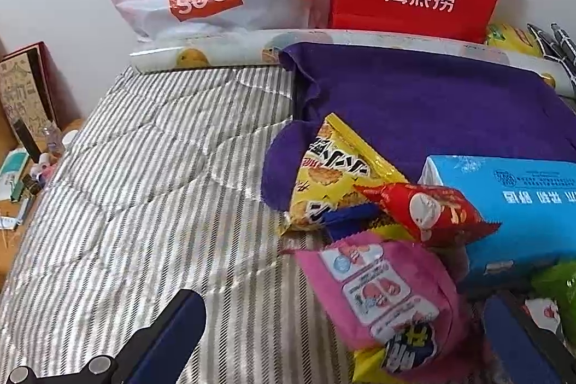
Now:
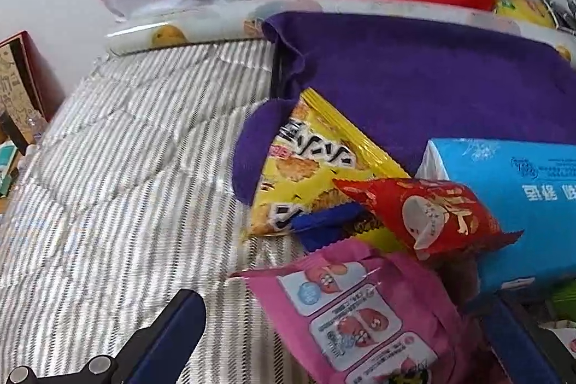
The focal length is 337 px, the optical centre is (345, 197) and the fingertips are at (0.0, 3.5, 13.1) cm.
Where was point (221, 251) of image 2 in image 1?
[253, 247]
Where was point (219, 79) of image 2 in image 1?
[241, 101]
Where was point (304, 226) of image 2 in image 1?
[332, 219]
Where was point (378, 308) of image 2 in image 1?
[392, 279]
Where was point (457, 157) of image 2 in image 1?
[449, 170]
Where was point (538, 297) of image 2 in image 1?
[520, 281]
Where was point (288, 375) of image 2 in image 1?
[313, 344]
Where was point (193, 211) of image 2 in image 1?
[226, 214]
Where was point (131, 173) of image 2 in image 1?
[165, 180]
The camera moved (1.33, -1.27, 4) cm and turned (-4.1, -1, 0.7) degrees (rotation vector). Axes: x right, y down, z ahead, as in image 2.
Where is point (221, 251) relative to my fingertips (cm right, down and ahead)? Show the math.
Match in image 1: (253, 247)
Lens distortion: too large to triangulate
Depth by eye ≈ 18.4 cm
Right of the camera ≈ -7.2 cm
Down from the camera ≈ 3.1 cm
From the fingertips = (right, down, depth) - fingertips = (-7.2, 3.1, 18.4) - (0.0, 3.5, 13.1) = (-7.2, -0.4, 5.3) cm
Would the fingertips close on that exact spot? no
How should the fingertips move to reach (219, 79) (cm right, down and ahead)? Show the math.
Match in image 1: (241, 101)
Lens distortion: too large to triangulate
Depth by eye ≈ 28.6 cm
Right of the camera ≈ -11.7 cm
Down from the camera ≈ -11.0 cm
From the fingertips = (right, down, depth) - fingertips = (-11.7, -11.0, 28.6) - (0.0, 3.5, 13.1) = (-11.7, -14.5, 15.5) cm
Would the fingertips close on that exact spot? no
